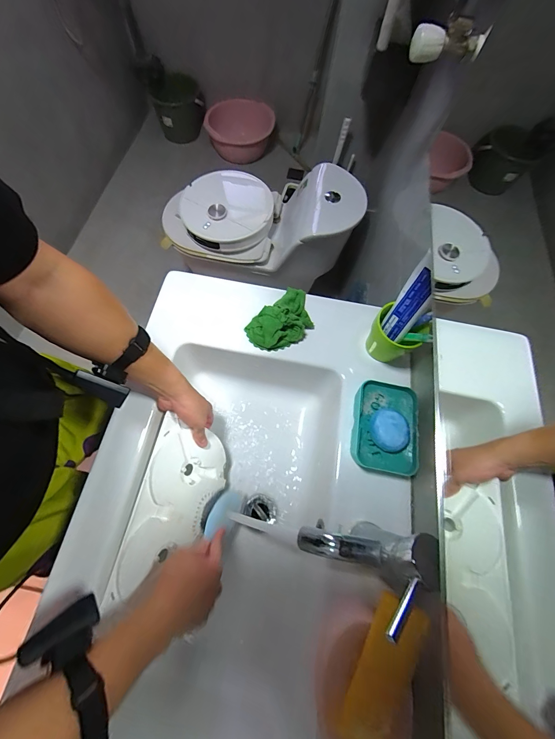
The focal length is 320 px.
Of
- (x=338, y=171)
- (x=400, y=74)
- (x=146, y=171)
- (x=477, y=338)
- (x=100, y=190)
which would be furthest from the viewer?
(x=146, y=171)

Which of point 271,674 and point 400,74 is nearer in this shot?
point 271,674

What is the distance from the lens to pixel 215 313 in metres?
0.593

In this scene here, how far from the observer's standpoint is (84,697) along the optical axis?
0.314m

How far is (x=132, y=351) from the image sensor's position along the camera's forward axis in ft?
1.370

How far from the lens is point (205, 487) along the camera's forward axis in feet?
1.866

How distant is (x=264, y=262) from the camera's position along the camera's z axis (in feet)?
3.535

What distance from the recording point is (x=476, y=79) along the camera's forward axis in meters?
0.633

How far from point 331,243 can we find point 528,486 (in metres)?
0.801

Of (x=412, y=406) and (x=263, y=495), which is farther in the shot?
(x=263, y=495)

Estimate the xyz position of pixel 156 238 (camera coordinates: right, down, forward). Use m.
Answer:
(-0.712, -0.782, 1.763)

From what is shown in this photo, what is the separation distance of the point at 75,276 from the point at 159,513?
370 millimetres

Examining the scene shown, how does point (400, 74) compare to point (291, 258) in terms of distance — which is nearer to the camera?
point (400, 74)

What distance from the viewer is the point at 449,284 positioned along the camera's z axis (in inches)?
42.27

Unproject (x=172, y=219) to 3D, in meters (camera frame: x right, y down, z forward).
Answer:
(-0.390, -0.563, 1.104)

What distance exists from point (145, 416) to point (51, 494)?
18.0 centimetres

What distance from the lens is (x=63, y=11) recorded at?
102.4cm

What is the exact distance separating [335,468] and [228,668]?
1.107 ft

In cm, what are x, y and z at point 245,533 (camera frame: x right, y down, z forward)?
(-6.1, 28.5, 60.8)

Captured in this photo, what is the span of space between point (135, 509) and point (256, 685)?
1.007ft

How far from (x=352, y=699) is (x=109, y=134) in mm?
1970

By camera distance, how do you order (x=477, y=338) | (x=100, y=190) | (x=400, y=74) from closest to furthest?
(x=477, y=338)
(x=400, y=74)
(x=100, y=190)

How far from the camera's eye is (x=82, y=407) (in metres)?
0.592
